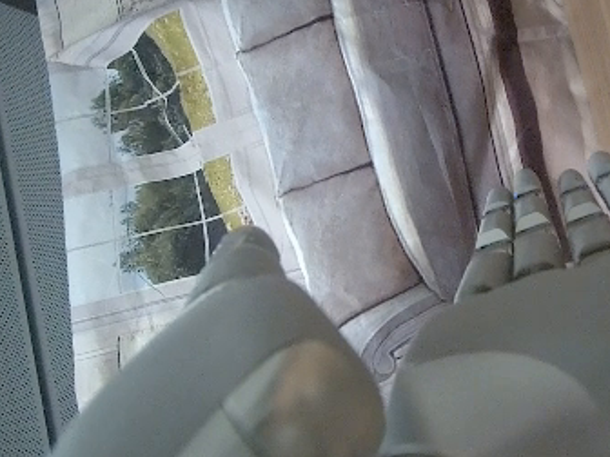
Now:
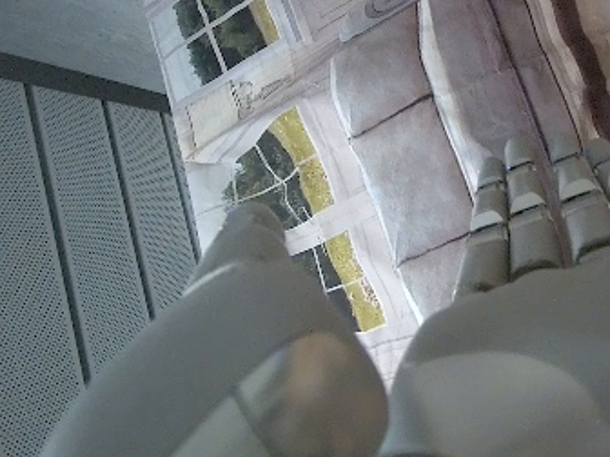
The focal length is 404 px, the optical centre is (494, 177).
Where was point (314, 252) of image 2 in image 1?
[195, 178]
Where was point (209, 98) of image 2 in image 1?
out of view
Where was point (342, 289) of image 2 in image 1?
[220, 219]
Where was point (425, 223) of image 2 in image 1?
[313, 154]
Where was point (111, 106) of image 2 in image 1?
out of view
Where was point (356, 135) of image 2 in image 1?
[245, 49]
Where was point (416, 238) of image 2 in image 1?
[302, 168]
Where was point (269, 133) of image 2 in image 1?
[147, 36]
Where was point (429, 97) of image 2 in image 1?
[328, 18]
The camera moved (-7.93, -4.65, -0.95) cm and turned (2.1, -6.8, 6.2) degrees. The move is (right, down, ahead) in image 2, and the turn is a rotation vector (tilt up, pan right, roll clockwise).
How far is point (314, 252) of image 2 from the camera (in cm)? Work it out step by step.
In image 1: (195, 178)
Lens distortion: small
Without the rotation = (195, 178) rotated by (-2.1, 6.8, -6.2) degrees = (265, 220)
Disparity in x = 265 − 314 = -49 px
Pixels from centre = 265 − 494 = -229 px
Depth = (focal length × move right − pixels from centre × move ahead) ÷ disparity = (404 × (-7.93) − (-229) × (-0.95)) ÷ (-49) = (-3203.72 − 217.55) ÷ (-49) = -3421.27 ÷ (-49) = 69.8 cm
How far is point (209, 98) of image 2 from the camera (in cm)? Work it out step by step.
In image 1: out of view, so can't triangulate
Depth ≈ 74.9 cm
